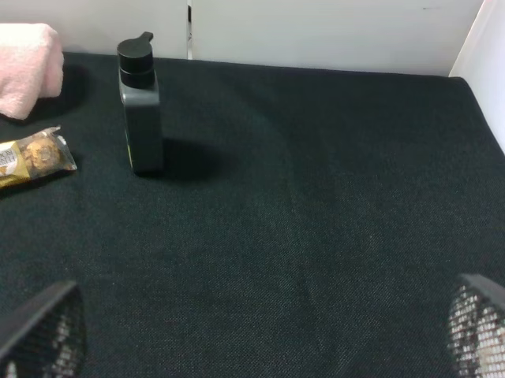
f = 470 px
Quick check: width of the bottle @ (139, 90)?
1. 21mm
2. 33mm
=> 2. 33mm
